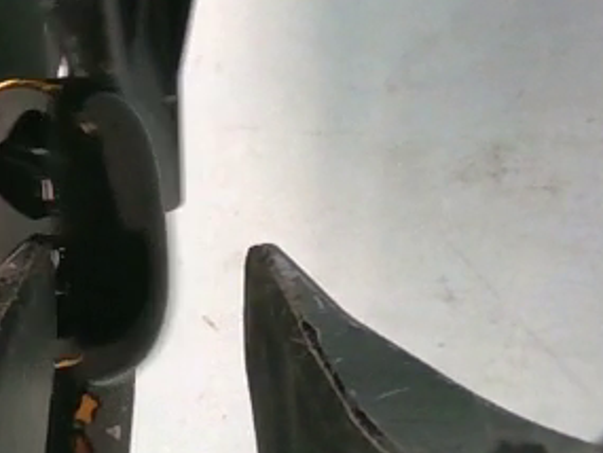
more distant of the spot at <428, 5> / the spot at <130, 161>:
spot at <428, 5>
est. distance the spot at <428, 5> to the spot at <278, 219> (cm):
7.8
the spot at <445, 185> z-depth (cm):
27.1
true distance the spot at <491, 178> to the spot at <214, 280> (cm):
9.1
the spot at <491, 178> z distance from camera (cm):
26.7
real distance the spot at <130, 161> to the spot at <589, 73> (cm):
15.3
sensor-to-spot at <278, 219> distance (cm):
28.7
